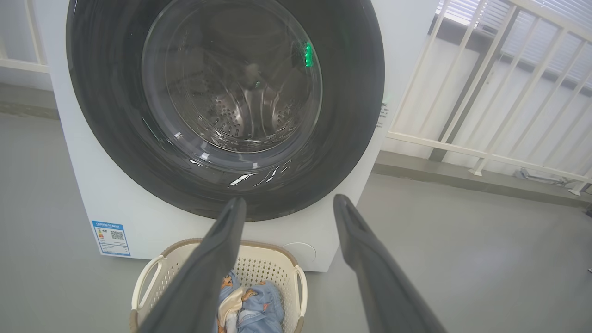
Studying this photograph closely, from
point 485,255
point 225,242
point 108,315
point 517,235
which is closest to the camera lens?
point 225,242

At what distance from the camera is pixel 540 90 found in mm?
1366

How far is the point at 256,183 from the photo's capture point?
0.450m

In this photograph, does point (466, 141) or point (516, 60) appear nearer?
point (516, 60)

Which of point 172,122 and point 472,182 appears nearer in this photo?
point 172,122

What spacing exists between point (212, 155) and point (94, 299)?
418 mm

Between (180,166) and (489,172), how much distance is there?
211.2 cm

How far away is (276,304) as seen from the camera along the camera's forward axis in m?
0.510

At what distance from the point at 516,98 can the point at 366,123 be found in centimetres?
169.2

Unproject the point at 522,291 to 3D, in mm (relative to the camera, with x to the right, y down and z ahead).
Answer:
(829, 410, 794)

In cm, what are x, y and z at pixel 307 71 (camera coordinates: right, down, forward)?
(1.7, -18.3, 38.1)

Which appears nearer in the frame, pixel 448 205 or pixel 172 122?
pixel 172 122

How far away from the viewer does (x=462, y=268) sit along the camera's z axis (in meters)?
0.838

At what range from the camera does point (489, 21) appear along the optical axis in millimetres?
1184

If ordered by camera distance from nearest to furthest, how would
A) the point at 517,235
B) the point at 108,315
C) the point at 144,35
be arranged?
1. the point at 144,35
2. the point at 108,315
3. the point at 517,235

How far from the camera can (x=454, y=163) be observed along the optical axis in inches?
67.43

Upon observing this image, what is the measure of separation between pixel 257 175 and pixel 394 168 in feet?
3.967

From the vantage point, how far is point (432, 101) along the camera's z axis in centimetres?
139.7

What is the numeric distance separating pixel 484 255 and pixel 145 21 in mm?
1307

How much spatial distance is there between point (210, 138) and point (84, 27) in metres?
0.245

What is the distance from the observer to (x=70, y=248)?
56.7 cm

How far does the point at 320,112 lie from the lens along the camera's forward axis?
0.398 meters

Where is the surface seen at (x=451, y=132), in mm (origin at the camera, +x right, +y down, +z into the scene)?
(1050, -325, 1521)
